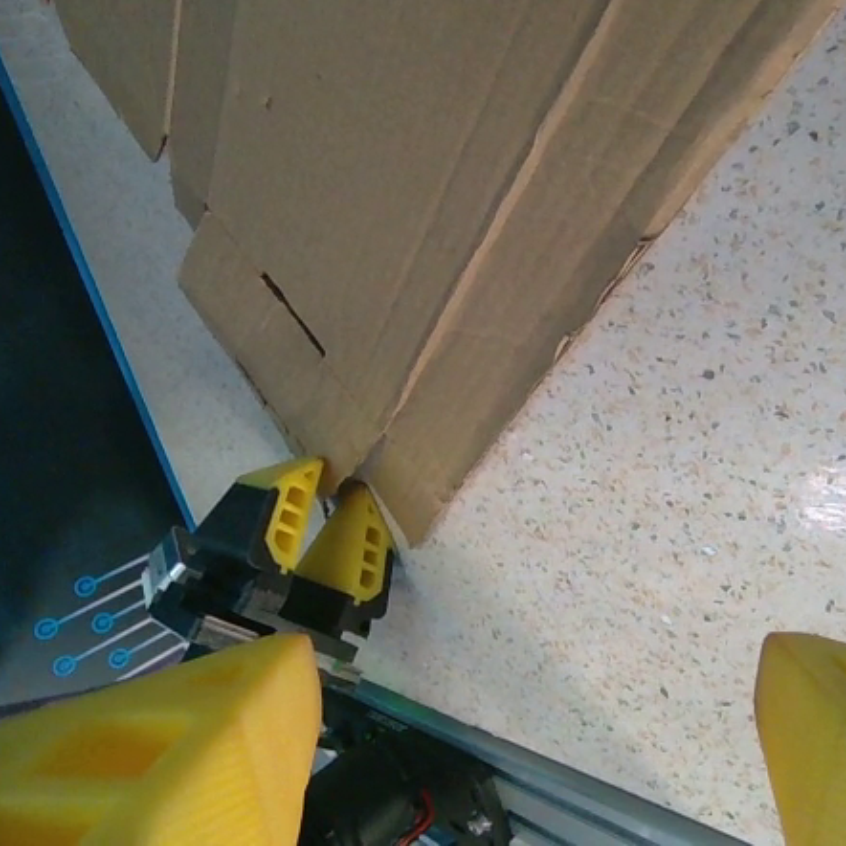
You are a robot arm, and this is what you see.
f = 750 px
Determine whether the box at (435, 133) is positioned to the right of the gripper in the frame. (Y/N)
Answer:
N
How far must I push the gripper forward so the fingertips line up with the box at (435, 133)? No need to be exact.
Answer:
about 21 centimetres
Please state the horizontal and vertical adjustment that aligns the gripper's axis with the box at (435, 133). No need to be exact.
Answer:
left by 3 centimetres, up by 4 centimetres
